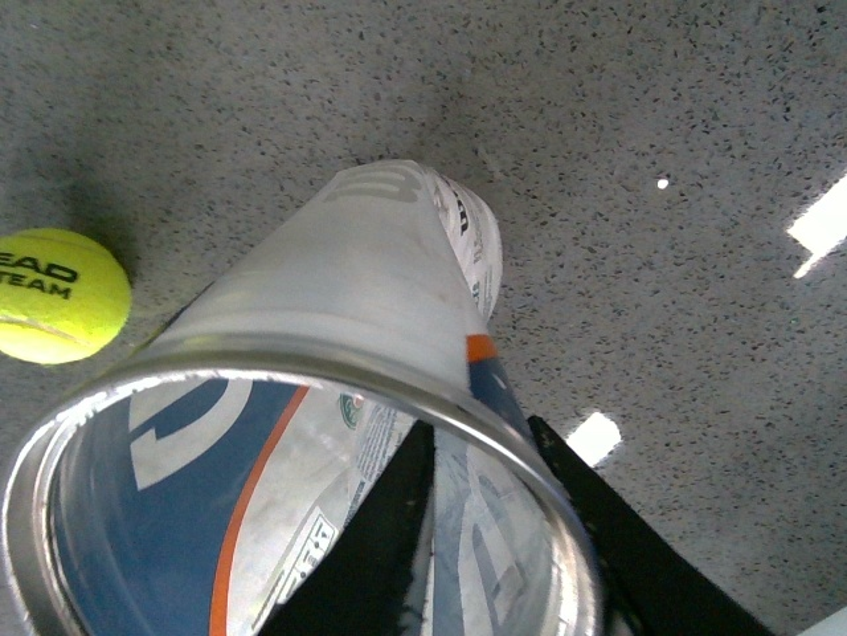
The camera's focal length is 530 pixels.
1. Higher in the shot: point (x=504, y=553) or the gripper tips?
the gripper tips
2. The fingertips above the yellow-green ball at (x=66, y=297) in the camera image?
no
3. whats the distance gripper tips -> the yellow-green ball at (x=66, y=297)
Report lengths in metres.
0.225 metres
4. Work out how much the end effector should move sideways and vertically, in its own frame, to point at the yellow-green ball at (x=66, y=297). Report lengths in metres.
left by 0.173 metres / down by 0.040 metres
